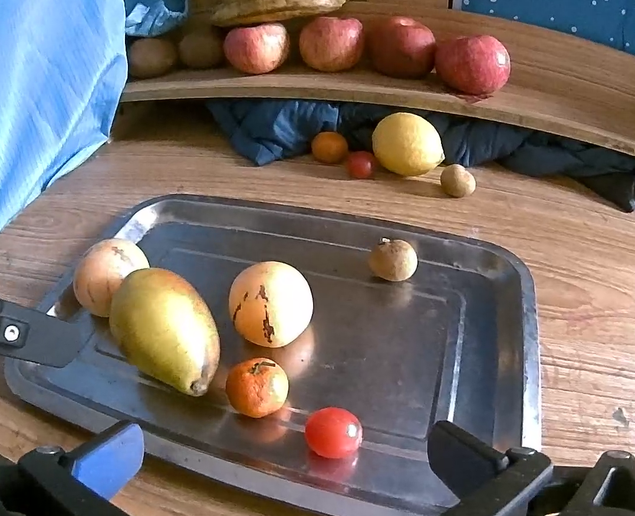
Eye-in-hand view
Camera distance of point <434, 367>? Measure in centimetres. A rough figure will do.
23

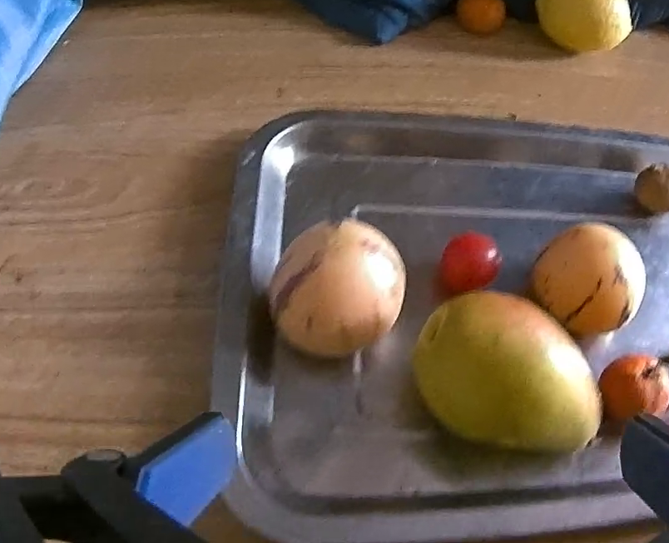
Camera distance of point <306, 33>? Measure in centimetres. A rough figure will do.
36

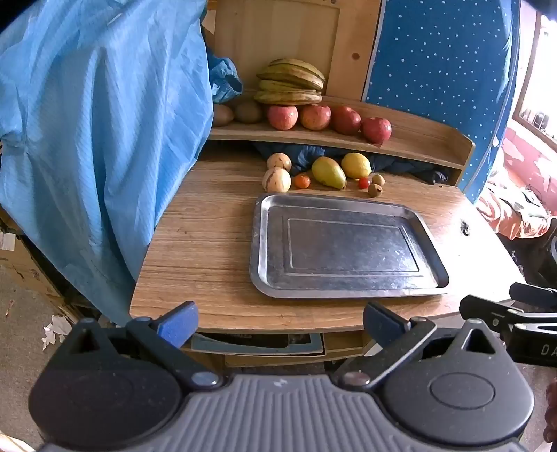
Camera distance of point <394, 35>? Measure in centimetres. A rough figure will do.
40

